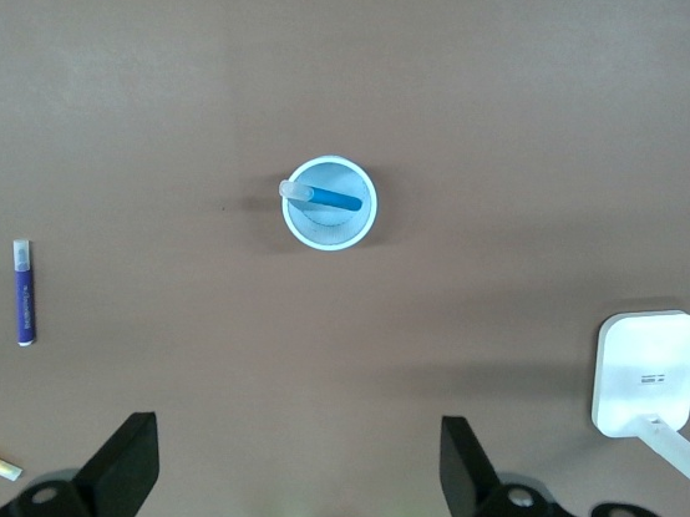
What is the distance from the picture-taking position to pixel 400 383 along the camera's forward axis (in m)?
0.615

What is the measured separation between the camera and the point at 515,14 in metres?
0.508

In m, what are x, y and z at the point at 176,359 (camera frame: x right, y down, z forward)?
(-0.211, 0.126, 0.598)

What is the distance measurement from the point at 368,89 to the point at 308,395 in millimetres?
378

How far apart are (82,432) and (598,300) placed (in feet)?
2.221

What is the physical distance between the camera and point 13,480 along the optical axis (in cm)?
63.4

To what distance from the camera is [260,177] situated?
54.4 cm

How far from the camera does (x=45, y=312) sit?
1.892 feet

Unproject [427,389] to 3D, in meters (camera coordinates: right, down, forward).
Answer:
(0.105, 0.167, 0.619)

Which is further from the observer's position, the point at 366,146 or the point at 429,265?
the point at 429,265

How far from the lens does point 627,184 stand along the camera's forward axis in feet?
1.835

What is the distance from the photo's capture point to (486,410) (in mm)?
629

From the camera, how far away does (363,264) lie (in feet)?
1.883

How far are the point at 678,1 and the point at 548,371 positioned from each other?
440mm

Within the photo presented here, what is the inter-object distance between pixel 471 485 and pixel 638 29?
57.6 centimetres

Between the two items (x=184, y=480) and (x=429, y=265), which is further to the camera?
(x=184, y=480)

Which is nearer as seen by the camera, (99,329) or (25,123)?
(25,123)

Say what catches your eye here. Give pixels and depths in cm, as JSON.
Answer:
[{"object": "blue marker", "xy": [323, 197], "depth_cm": 48.2}]
